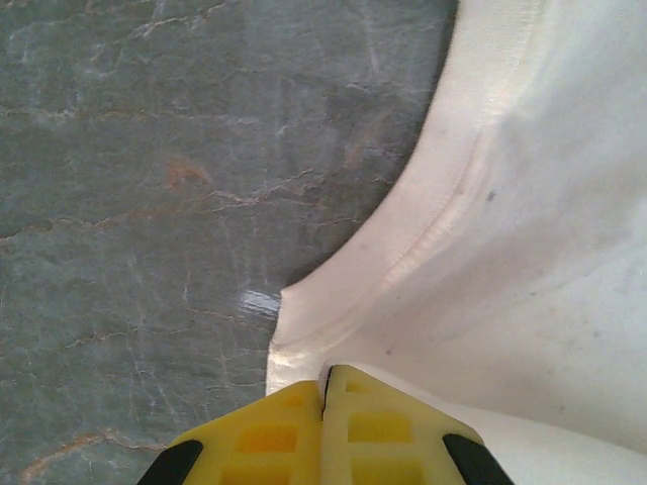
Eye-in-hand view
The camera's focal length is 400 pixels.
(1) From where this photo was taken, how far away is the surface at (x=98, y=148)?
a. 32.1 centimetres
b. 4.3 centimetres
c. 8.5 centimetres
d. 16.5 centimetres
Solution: d
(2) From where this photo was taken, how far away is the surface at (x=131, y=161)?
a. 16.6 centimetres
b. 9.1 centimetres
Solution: a
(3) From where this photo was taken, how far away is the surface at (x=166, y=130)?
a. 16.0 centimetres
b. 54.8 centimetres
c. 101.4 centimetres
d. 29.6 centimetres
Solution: a
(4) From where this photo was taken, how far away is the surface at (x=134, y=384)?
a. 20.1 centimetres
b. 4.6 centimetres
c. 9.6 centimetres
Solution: a
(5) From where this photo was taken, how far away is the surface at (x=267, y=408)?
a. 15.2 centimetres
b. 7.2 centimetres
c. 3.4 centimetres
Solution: b
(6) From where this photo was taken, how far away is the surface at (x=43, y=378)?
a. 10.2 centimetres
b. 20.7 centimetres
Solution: b
